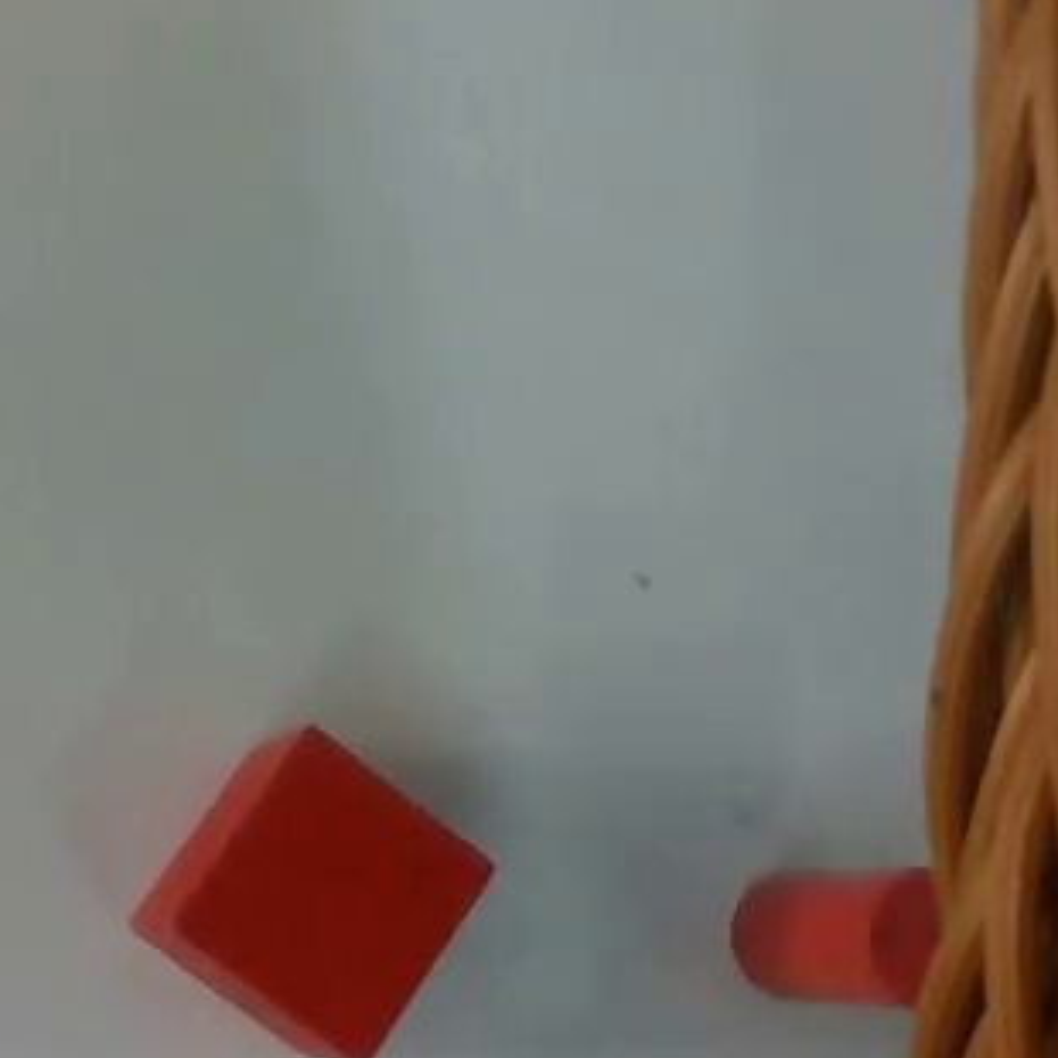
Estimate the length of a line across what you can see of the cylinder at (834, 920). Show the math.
Actual size ≈ 2.7 cm
Opposite edges: (834, 871), (834, 1001)
Size in the image = 1001 − 871 = 130 px
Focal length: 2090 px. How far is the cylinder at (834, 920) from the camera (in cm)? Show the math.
Distance from the camera = focal length × actual size ÷ size in the image = 2090 × 2.7 ÷ 130 = 43.4 cm
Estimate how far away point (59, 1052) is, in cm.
43.3
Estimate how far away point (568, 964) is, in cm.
46.6
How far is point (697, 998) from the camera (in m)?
0.47
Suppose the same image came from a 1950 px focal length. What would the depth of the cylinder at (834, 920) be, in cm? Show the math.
Distance from the camera = focal length × actual size ÷ size in the image = 1950 × 2.7 ÷ 130 = 40.5 cm
